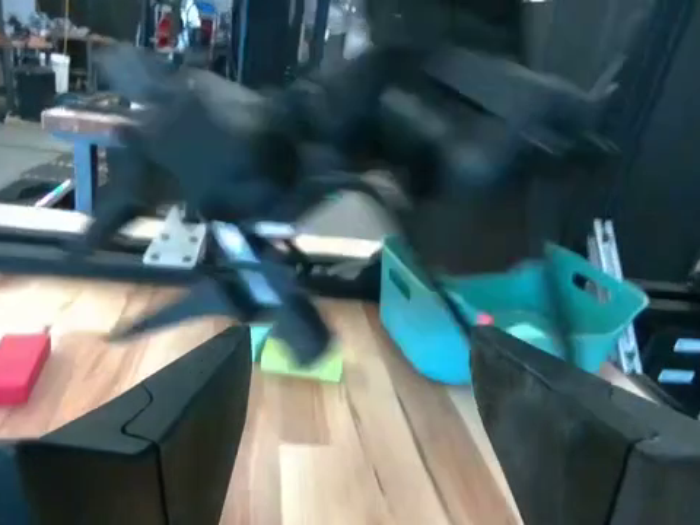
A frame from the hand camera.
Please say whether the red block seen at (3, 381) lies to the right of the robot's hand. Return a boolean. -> False
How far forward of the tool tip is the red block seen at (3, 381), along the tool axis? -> 14.8 cm more.
